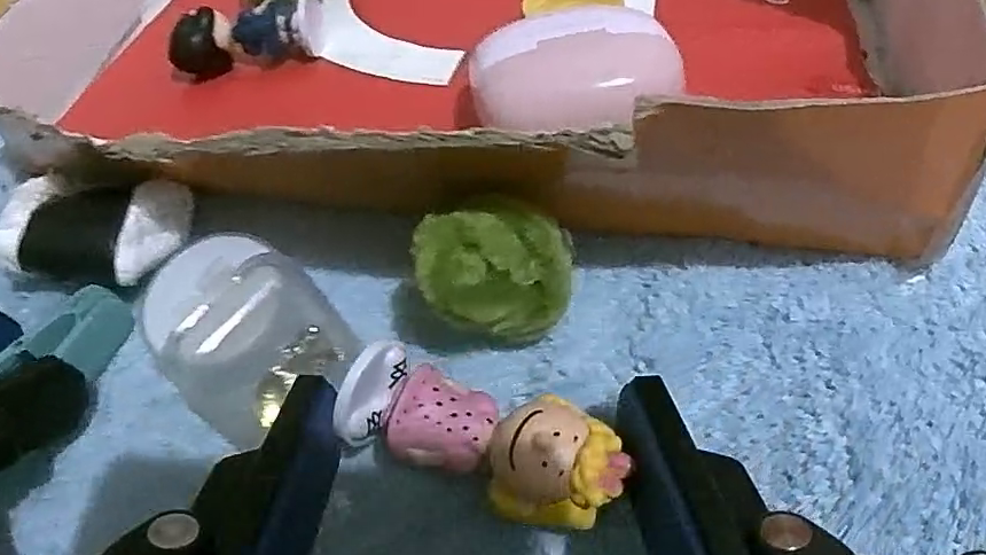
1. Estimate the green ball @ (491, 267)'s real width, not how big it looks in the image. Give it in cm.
approx. 3.0 cm
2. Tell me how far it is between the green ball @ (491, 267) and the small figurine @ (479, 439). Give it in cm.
approx. 3.1 cm
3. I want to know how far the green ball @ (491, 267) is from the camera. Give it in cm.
approx. 12.9 cm
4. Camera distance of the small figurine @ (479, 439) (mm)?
approx. 117 mm
